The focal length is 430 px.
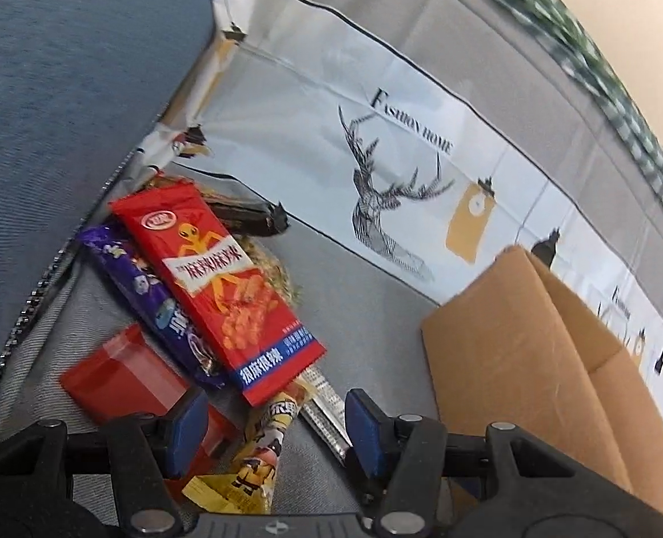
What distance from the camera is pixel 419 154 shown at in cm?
54.8

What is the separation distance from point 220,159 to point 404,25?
0.30 meters

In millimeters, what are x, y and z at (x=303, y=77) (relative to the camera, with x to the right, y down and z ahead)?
(-29, -235, 483)

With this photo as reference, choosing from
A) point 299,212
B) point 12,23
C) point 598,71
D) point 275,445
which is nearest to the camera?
point 12,23

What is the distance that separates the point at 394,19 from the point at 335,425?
485mm

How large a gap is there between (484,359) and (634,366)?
29.8 cm

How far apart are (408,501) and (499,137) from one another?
2.015ft

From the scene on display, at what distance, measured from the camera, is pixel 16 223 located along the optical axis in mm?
94

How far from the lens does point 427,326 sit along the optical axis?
41.8cm

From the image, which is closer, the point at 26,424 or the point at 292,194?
the point at 26,424

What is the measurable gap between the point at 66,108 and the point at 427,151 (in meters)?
0.50

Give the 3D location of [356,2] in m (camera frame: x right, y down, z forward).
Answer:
(0.041, -0.334, 0.457)

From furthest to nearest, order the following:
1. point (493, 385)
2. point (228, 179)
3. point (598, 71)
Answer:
point (598, 71) > point (228, 179) > point (493, 385)

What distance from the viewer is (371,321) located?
1.225ft

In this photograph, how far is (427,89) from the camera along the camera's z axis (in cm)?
53.0

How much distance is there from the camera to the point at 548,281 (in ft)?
1.28

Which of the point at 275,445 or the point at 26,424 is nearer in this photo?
the point at 26,424

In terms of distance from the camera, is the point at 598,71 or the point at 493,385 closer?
the point at 493,385

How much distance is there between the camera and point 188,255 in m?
0.23

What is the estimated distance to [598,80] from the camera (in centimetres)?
56.0

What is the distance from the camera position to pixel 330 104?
0.50 m

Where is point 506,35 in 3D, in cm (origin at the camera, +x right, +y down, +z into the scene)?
(26.3, -34.0, 51.5)

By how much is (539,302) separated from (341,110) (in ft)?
1.09
